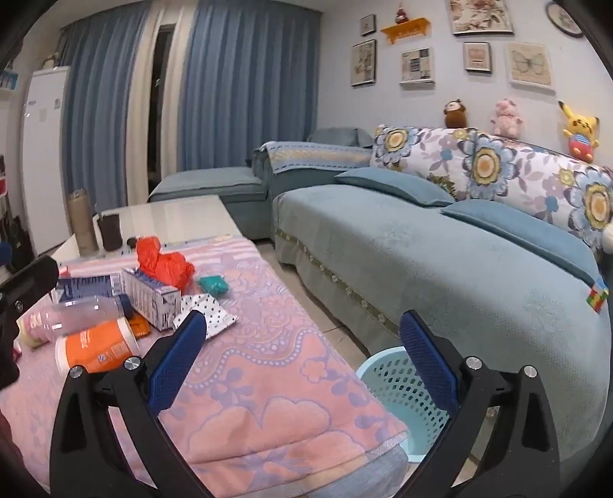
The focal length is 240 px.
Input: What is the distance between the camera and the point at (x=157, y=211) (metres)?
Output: Approximately 0.857 m
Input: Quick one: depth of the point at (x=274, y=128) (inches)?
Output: Approximately 88.0 in
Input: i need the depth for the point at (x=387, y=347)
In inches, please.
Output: Approximately 24.2 in
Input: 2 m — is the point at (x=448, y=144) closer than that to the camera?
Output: Yes
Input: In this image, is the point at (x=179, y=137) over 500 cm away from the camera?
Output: No
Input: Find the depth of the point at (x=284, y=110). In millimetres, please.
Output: Approximately 2211 mm
